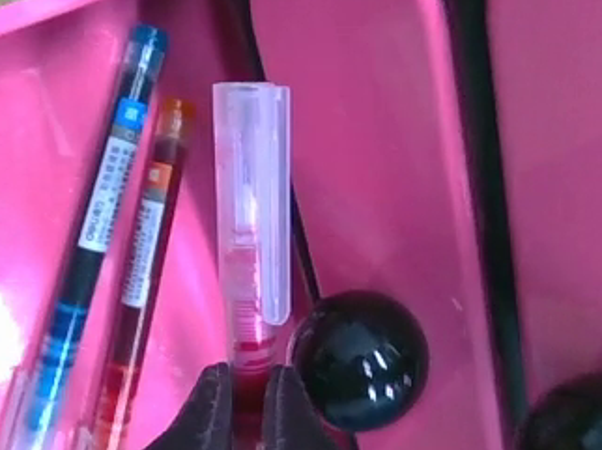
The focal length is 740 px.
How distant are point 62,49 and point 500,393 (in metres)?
0.134

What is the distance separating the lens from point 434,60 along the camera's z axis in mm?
122

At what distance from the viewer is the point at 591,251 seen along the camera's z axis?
11.5 centimetres

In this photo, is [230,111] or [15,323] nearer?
[230,111]

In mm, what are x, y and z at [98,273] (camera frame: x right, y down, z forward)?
(-55, 13, 198)

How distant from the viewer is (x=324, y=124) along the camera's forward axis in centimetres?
15.1

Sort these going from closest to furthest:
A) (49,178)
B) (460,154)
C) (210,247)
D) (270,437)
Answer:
(270,437)
(460,154)
(49,178)
(210,247)

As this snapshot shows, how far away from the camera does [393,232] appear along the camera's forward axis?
14.8cm

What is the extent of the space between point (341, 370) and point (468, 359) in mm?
26

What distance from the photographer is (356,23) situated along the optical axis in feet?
0.433

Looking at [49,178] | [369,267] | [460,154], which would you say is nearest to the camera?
[460,154]

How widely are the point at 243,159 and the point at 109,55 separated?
7.4cm

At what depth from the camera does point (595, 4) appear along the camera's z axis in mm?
98

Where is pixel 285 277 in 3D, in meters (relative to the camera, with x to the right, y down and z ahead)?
(-0.003, 0.011, 0.148)

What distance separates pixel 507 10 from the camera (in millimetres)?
109

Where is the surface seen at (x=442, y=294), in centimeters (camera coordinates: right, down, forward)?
(2.8, 1.4, 14.5)

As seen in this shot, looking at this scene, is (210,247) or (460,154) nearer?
(460,154)

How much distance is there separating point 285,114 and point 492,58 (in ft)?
0.142

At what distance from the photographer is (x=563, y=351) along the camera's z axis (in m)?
0.128

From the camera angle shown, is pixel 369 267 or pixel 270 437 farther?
pixel 369 267

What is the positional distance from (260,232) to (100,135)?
7.6cm

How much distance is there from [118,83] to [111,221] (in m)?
0.036

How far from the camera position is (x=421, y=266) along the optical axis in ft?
0.479
